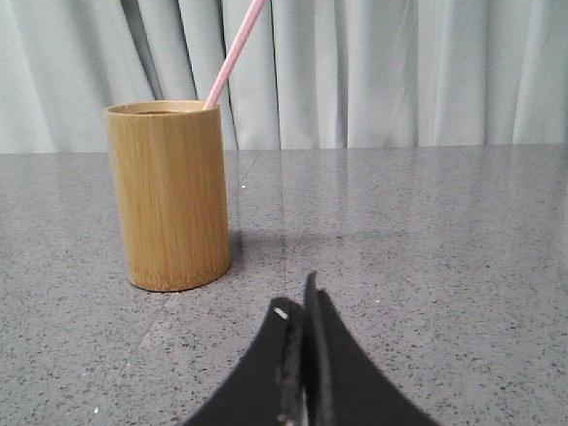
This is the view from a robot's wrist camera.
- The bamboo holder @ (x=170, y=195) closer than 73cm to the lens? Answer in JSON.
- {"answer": true}
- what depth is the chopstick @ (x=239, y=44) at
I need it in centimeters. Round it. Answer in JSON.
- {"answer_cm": 33}
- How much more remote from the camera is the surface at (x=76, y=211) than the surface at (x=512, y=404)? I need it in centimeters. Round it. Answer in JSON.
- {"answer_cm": 30}
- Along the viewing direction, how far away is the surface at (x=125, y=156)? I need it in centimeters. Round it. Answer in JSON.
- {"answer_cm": 33}
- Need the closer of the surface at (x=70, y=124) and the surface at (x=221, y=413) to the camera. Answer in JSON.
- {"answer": "surface at (x=221, y=413)"}
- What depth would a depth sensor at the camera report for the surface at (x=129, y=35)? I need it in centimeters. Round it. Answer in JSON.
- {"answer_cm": 72}
